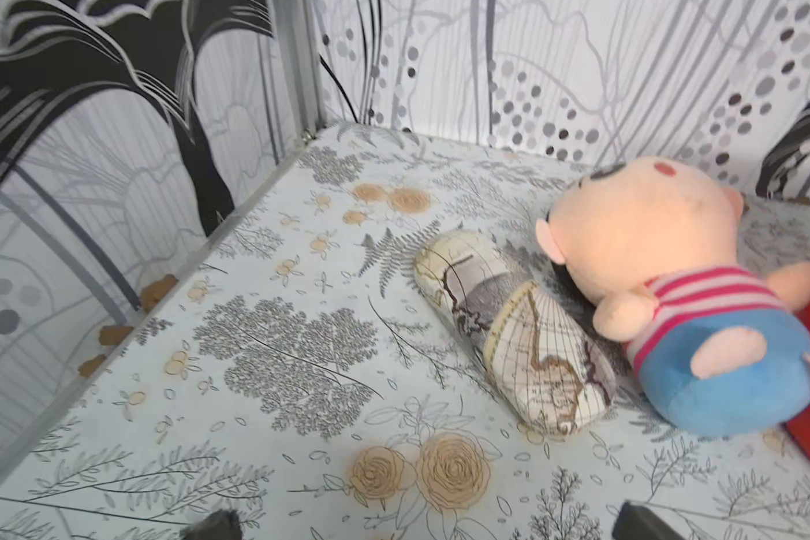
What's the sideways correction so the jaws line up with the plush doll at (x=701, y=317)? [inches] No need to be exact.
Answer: right 6
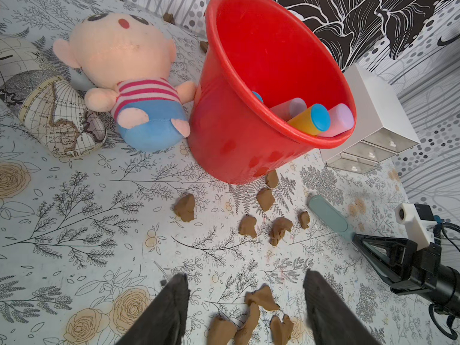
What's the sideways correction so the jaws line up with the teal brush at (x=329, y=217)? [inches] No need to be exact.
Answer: right 7
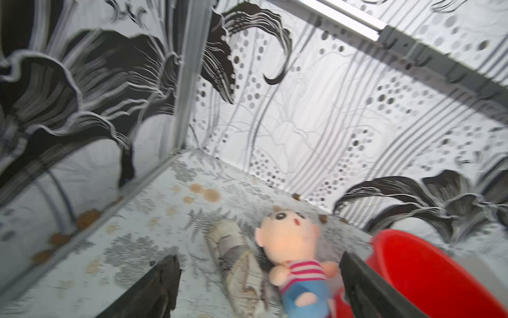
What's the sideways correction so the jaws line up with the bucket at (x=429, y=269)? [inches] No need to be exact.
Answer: right 12
